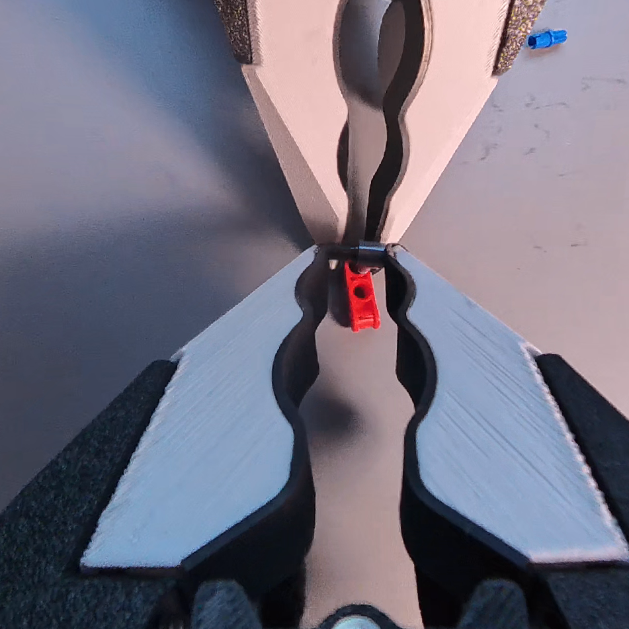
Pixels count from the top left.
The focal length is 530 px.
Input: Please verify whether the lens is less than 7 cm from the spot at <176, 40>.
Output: nope
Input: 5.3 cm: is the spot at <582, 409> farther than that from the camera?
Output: yep
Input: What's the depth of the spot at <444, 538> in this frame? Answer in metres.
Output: around 0.069 m
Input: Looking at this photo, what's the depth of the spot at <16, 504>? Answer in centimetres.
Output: around 7.4 cm
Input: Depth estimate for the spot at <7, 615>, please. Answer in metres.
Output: around 0.062 m
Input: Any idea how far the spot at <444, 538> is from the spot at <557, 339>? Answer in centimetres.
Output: around 12.4 cm
